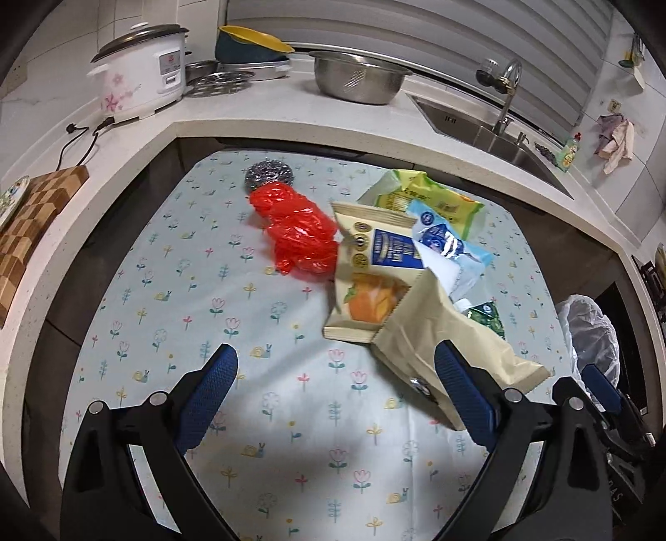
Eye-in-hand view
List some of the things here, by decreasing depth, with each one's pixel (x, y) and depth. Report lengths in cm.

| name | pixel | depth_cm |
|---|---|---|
| stainless steel basin | [468, 129] | 79.2 |
| light blue plastic package | [433, 231] | 30.9 |
| green yellow plastic package | [396, 188] | 30.2 |
| red plastic bag | [302, 235] | 25.7 |
| dark green package | [486, 314] | 23.7 |
| beige snack bag | [378, 260] | 20.7 |
| beige snack bag | [407, 341] | 20.2 |

